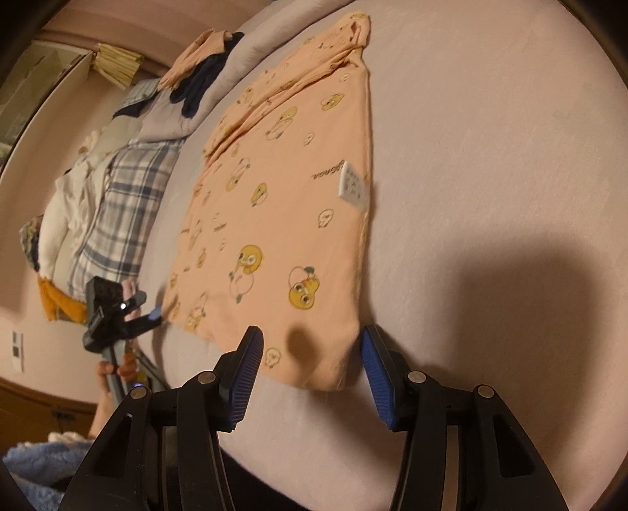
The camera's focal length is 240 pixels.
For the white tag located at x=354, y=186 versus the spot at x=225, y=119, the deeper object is the spot at x=225, y=119.
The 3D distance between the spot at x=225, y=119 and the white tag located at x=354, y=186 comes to 0.356m.
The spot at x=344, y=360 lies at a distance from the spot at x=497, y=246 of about 0.083m.
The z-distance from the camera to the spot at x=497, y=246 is 0.075m.
